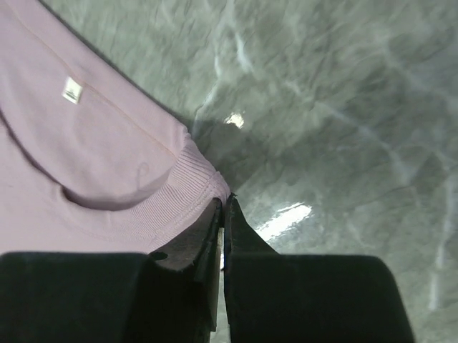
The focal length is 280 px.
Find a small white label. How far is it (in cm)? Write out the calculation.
Location: (72, 89)
Endpoints: (69, 100), (75, 81)
Span in the image = sqrt((75 - 69)**2 + (100 - 81)**2) = 20 px
Physical span ~ 1.4 cm
Distance = focal length * physical span / span in the image = 280 * 1.4 / 20 = 19.6 cm
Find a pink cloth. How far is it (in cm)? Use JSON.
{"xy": [104, 173], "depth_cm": 20.4}
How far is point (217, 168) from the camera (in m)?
0.180
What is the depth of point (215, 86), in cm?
16.5
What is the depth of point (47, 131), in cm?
20.6
